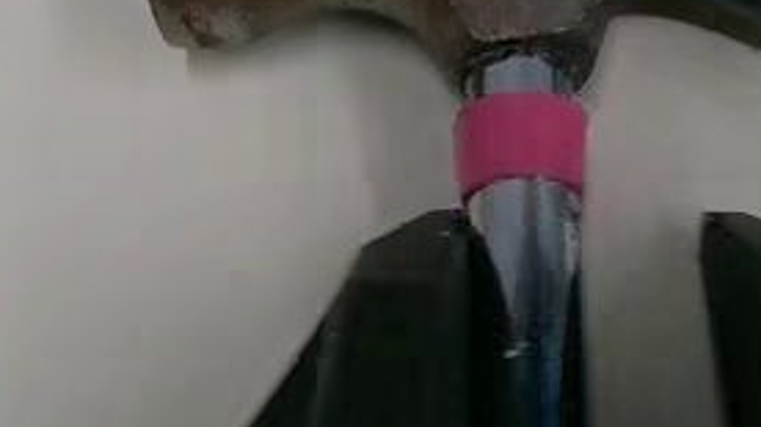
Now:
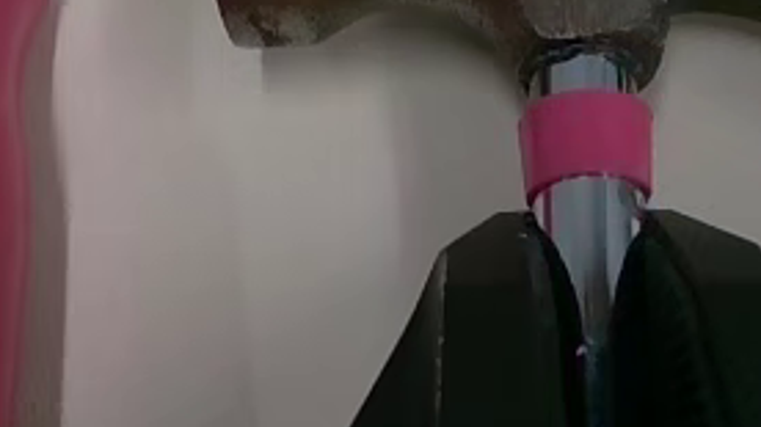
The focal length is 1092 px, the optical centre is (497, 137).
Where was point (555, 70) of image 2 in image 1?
moved
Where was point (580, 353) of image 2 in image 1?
on the gripper
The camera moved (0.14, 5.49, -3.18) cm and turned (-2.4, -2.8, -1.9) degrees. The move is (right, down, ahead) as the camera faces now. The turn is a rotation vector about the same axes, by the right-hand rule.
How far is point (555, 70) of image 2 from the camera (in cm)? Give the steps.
Same point in image 1: it moved, so can't triangulate
Depth ~ 10.2 cm
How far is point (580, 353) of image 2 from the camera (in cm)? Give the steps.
Same point in image 1: it moves with the camera, so can't triangulate
Depth ~ 8.9 cm
